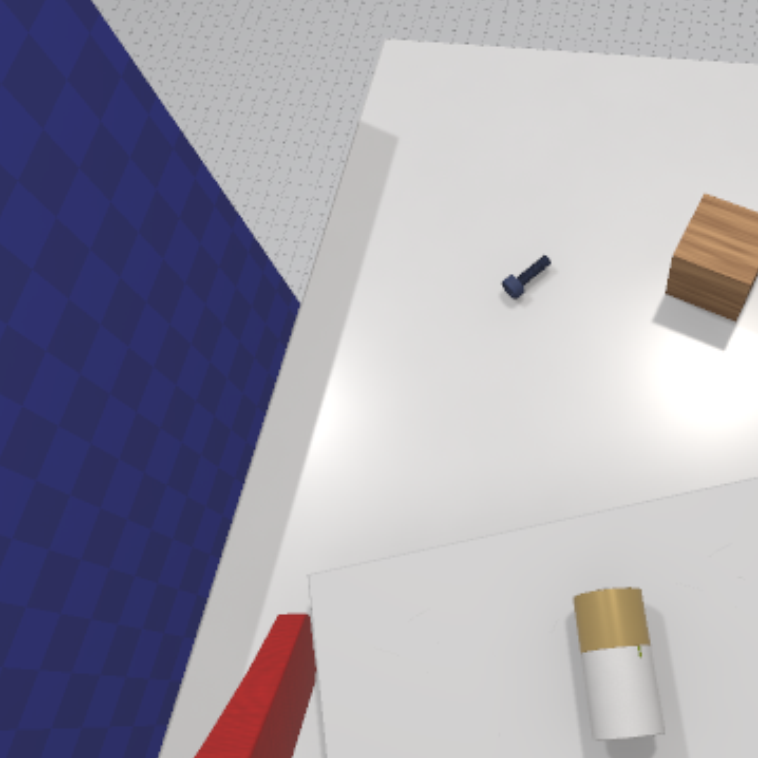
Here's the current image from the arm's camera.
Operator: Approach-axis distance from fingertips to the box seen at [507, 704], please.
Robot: 0.146 m
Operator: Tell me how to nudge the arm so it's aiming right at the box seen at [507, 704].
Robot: left: 0.003 m, down: 0.126 m
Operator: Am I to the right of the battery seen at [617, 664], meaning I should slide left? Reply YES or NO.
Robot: NO
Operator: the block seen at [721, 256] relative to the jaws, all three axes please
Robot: right: 0.093 m, up: 0.032 m, forward: 0.240 m
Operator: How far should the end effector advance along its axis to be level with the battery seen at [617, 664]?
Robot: 0.129 m
